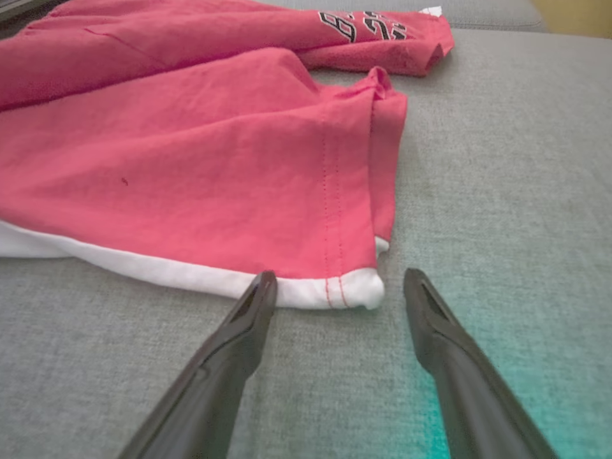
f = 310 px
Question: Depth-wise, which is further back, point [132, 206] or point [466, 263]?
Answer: point [132, 206]

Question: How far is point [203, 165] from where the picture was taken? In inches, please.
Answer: 5.2 in

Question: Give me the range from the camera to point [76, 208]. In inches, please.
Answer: 5.2 in

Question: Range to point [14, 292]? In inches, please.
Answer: 4.7 in

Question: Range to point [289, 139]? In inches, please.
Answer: 5.0 in

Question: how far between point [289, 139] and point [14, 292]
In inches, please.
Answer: 4.6 in

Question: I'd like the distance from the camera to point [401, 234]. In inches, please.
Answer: 4.6 in

